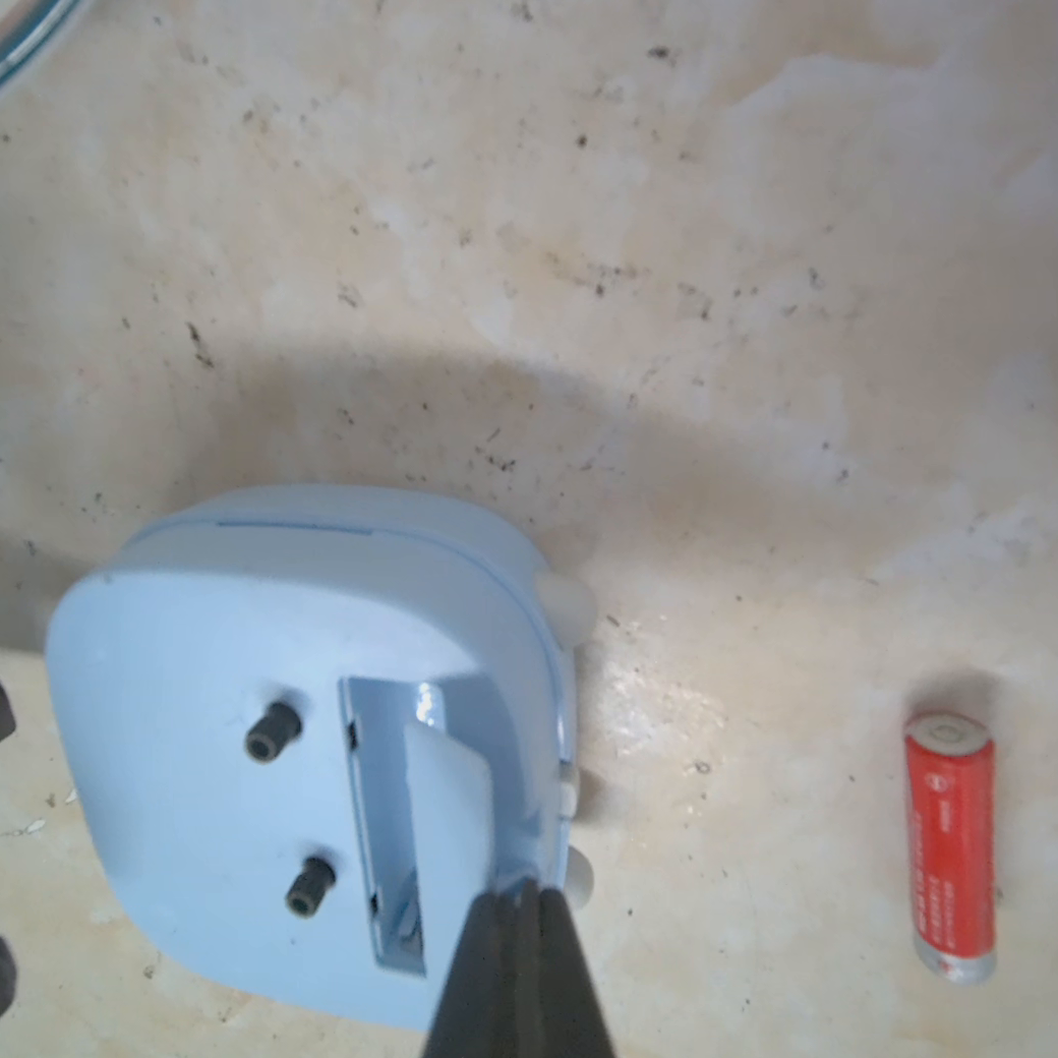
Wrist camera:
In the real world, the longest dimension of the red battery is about 5.0 cm.
